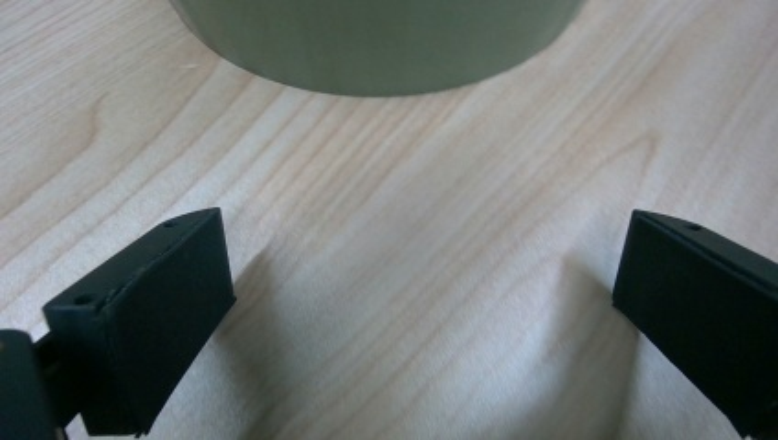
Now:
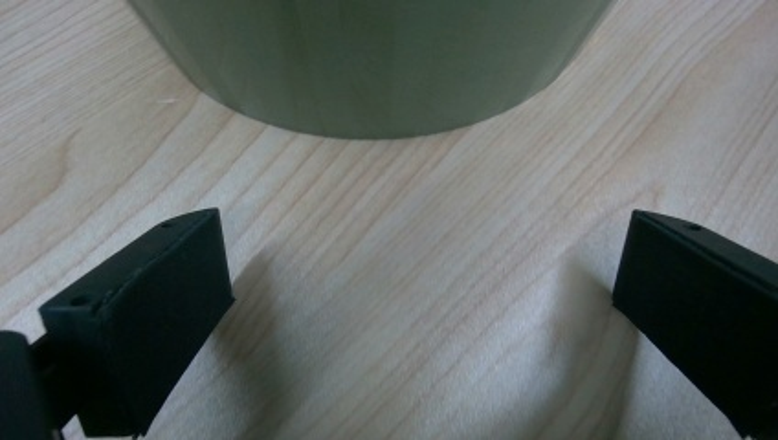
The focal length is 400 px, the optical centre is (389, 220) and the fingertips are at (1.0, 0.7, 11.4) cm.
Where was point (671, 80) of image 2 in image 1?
[665, 39]
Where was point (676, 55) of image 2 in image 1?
[669, 17]
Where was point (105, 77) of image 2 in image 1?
[129, 46]
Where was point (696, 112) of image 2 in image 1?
[689, 67]
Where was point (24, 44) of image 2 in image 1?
[50, 17]
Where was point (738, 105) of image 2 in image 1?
[728, 60]
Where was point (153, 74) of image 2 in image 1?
[174, 42]
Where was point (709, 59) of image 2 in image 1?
[700, 19]
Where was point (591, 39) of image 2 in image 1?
[589, 3]
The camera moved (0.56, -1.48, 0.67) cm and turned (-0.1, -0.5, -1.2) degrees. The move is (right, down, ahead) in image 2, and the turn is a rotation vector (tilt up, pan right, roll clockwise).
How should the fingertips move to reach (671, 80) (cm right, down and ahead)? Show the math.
Match in image 1: (665, 39)
Lens distortion: small
With the camera's turn undone = (665, 39) rotated by (0.1, 0.5, 1.2) degrees = (674, 43)
Disparity in y = 43 − 80 = -37 px
Pixels from centre = 43 − 220 = -177 px
Depth = (focal length × move down − pixels from centre × move ahead) ÷ disparity = (400 × (-1.48) − (-177) × 0.67) ÷ (-37) = (-592 − (-118.59)) ÷ (-37) = -473.41 ÷ (-37) = 12.8 cm
Right of the camera = (x − centre x) × depth ÷ focal length = (671 − 389) × 12.8 ÷ 400 = 9.0 cm
Down from the camera = (y − centre y) × depth ÷ focal length = (80 − 220) × 12.8 ÷ 400 = -4.5 cm
Offset = (right, down, depth) − fingertips = (9.0, -4.5, 12.8) − (1.0, 0.7, 11.4) = (8.0, -5.2, 1.4) cm
Between the fingers? no
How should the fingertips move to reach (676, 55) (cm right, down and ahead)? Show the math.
Match in image 1: (669, 17)
Lens distortion: small
With the camera's turn undone = (669, 17) rotated by (0.1, 0.5, 1.2) degrees = (679, 21)
Disparity in y = 21 − 55 = -34 px
Pixels from centre = 21 − 220 = -199 px
Depth = (focal length × move down − pixels from centre × move ahead) ÷ disparity = (400 × (-1.48) − (-199) × 0.67) ÷ (-34) = (-592 − (-133.33)) ÷ (-34) = -458.67 ÷ (-34) = 13.5 cm
Right of the camera = (x − centre x) × depth ÷ focal length = (676 − 389) × 13.5 ÷ 400 = 9.7 cm
Down from the camera = (y − centre y) × depth ÷ focal length = (55 − 220) × 13.5 ÷ 400 = -5.6 cm
Offset = (right, down, depth) − fingertips = (9.7, -5.6, 13.5) − (1.0, 0.7, 11.4) = (8.7, -6.3, 2.1) cm
Between the fingers? no
